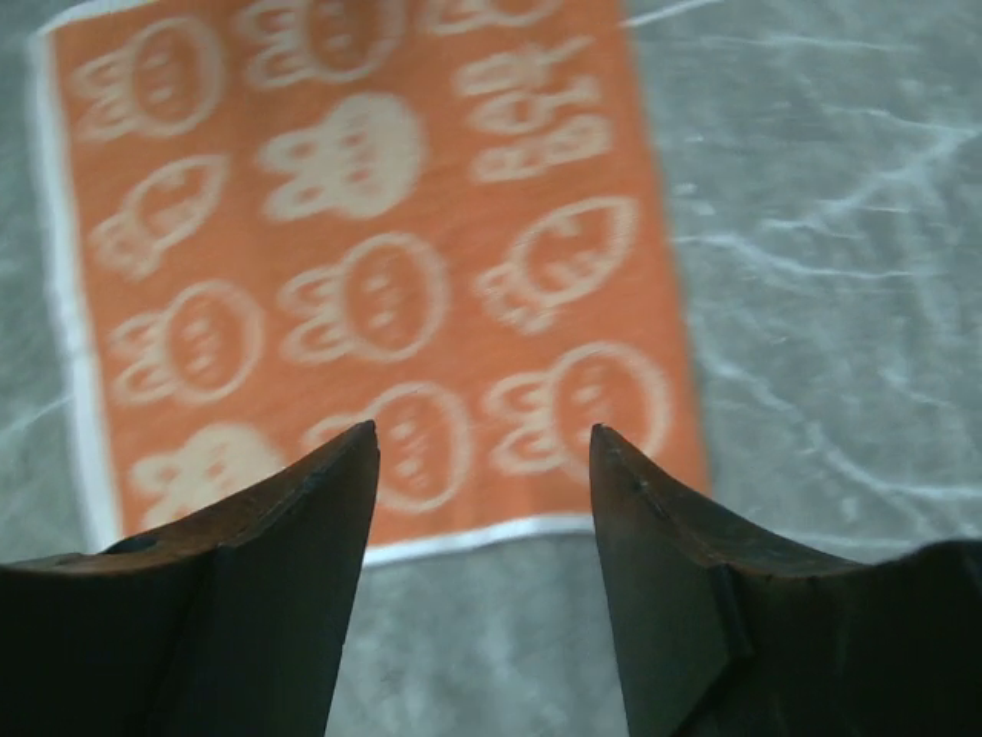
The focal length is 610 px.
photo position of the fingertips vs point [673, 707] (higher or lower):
higher
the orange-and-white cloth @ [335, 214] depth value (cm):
24
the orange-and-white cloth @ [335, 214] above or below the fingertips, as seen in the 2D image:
above
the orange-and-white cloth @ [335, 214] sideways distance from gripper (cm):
left by 6
